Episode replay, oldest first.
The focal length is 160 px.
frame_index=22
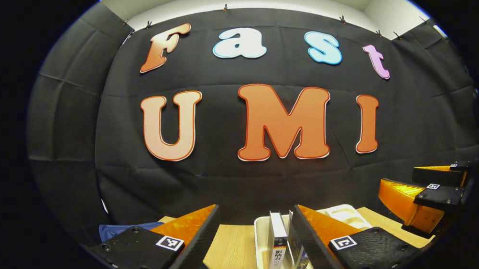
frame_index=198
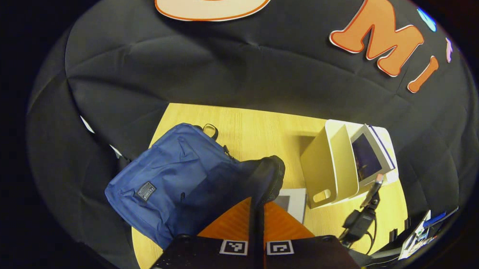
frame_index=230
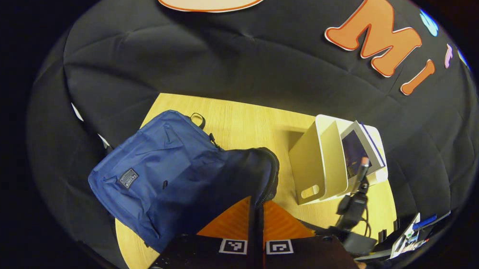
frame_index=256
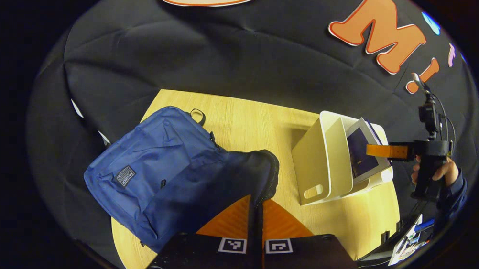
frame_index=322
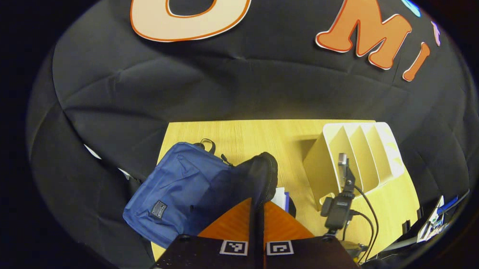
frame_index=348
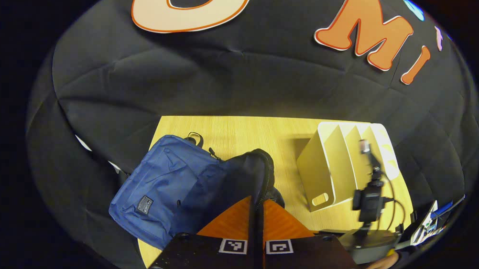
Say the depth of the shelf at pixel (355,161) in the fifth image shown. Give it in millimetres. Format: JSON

{"estimate_mm": 346}

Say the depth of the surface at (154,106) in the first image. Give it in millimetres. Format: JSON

{"estimate_mm": 451}

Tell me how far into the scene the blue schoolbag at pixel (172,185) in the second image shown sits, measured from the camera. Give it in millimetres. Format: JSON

{"estimate_mm": 310}

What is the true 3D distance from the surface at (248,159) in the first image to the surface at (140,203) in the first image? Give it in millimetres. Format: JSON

{"estimate_mm": 492}

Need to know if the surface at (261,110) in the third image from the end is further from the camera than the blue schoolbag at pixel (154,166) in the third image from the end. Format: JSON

{"estimate": true}

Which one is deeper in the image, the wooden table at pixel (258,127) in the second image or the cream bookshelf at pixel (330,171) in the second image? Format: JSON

{"estimate": "wooden table"}

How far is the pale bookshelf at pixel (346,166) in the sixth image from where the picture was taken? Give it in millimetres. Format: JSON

{"estimate_mm": 353}

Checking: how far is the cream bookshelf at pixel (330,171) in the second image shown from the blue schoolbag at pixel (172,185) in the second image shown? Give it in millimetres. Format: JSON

{"estimate_mm": 391}

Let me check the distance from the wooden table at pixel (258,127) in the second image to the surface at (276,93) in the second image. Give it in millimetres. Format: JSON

{"estimate_mm": 162}

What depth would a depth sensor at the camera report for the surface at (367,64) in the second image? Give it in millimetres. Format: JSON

{"estimate_mm": 306}

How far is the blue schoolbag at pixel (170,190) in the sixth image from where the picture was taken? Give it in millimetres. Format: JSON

{"estimate_mm": 314}

